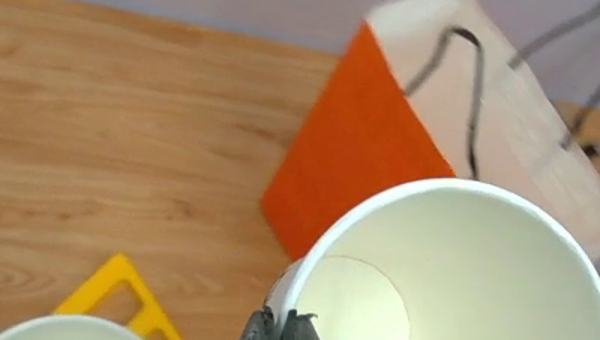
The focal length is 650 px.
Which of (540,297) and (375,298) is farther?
(375,298)

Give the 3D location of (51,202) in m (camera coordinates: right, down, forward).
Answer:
(-0.235, 0.032, 0.608)

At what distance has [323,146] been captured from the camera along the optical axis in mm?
536

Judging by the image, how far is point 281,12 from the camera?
768 millimetres

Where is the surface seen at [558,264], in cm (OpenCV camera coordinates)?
(6.5, 2.4, 16.3)

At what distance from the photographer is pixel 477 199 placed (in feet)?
0.523

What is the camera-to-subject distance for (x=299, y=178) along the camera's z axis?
587mm

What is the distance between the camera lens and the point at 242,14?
2.515 ft

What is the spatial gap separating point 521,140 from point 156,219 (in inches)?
13.80

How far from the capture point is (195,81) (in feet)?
2.402

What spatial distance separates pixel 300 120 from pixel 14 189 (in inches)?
12.35

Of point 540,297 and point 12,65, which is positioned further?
point 12,65

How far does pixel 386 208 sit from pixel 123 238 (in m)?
0.489

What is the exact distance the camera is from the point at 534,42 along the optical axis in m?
0.807

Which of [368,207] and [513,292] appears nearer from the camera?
[368,207]

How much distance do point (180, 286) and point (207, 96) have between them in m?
0.227

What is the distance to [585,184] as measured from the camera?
0.447 metres

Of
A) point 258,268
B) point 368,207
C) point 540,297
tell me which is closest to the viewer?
point 368,207

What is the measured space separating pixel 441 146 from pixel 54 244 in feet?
1.205

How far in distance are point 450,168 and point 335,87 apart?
12.9 cm

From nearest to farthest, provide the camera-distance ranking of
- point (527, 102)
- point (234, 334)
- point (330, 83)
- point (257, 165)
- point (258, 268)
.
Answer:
point (527, 102) < point (330, 83) < point (234, 334) < point (258, 268) < point (257, 165)

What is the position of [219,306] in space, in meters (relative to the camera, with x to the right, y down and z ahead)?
(-0.076, 0.129, 0.602)

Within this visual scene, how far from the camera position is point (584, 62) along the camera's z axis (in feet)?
2.770
